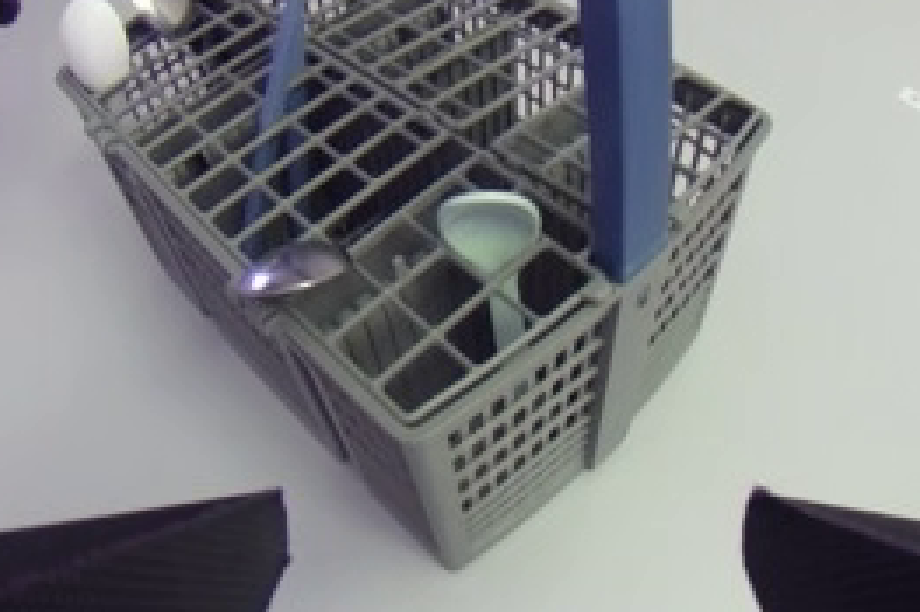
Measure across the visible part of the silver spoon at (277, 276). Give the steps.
True size ≈ 2.7 cm
Edge pixels: (241, 292), (341, 249)
Size in the image = √((341 - 241)² + (292 - 249)²) = 109 px
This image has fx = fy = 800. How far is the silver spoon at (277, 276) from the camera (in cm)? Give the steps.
Depth = focal length × true size / size in the image = 800 × 2.7 / 109 = 19.8 cm
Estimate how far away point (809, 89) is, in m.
0.425
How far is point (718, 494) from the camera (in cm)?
28.6
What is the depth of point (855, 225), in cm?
36.4
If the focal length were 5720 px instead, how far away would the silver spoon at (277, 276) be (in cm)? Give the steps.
Depth = focal length × true size / size in the image = 5720 × 2.7 / 109 = 141.7 cm
